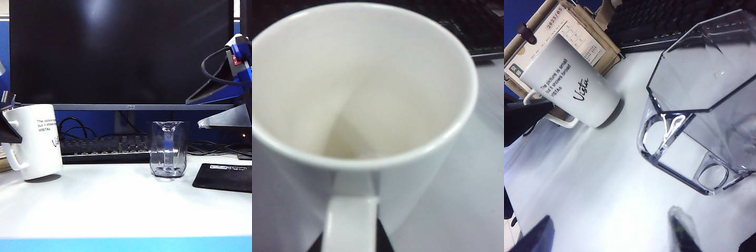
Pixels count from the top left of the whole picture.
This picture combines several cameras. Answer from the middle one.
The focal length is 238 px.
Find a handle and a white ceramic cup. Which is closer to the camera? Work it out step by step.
Handle: at (349, 221), depth ~ 8.2 cm
White ceramic cup: at (353, 83), depth ~ 14.3 cm
Depths: 8.2 < 14.3
Closer to the camera: handle
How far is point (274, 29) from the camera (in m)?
0.10
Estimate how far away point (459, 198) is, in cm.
20.7
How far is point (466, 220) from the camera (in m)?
0.20
